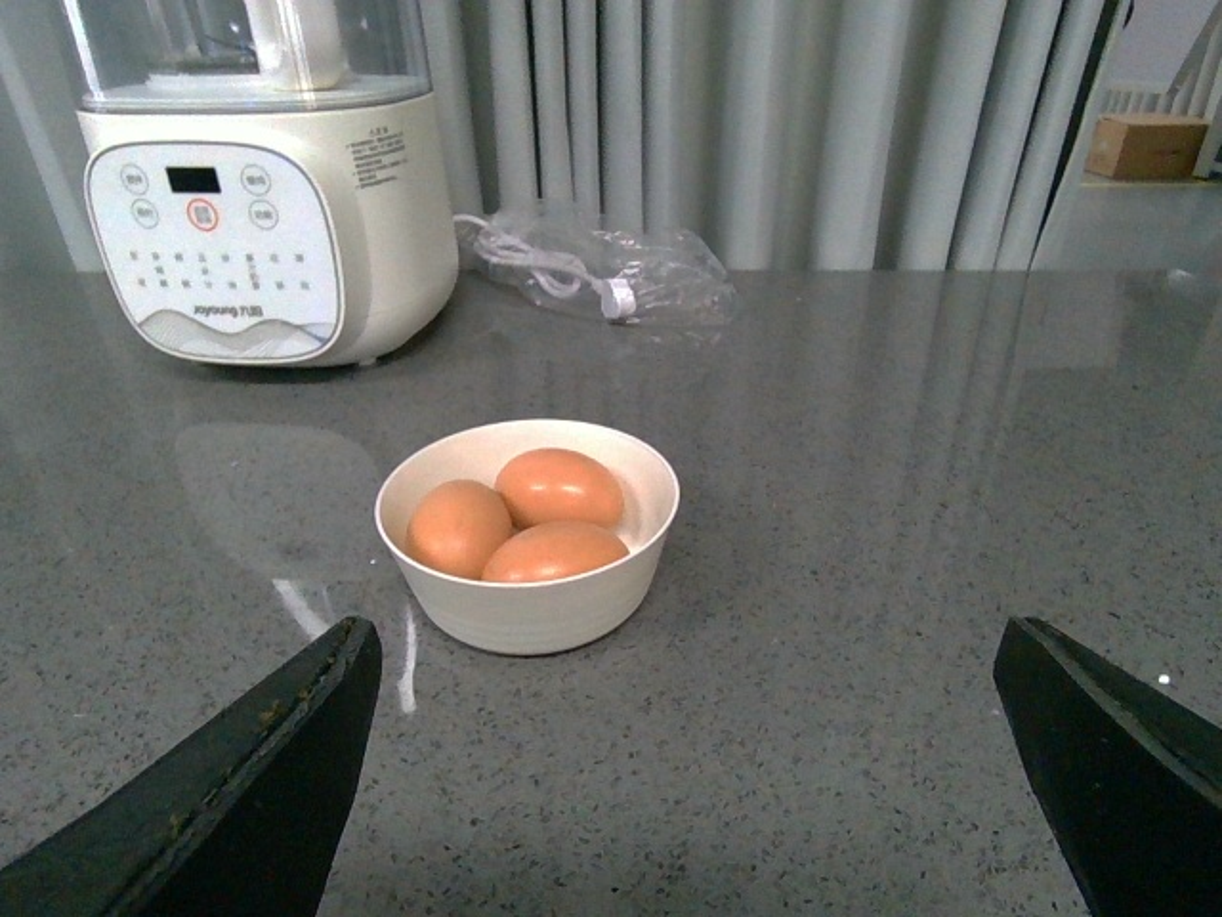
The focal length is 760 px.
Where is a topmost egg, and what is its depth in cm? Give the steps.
Position in the image: (548, 486)
Edge pixels: (495, 488), (619, 486)
Size in the image = sqrt((619 - 495)^2 + (488 - 486)^2) = 124 px
True size: about 5.3 cm
Distance from the camera = focal length * true size / size in the image = 760 * 5.3 / 124 = 32.5 cm
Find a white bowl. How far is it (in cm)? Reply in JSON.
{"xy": [516, 619], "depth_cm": 26.2}
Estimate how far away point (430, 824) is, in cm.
22.7
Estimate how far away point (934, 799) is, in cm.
23.1
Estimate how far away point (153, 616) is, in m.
0.307
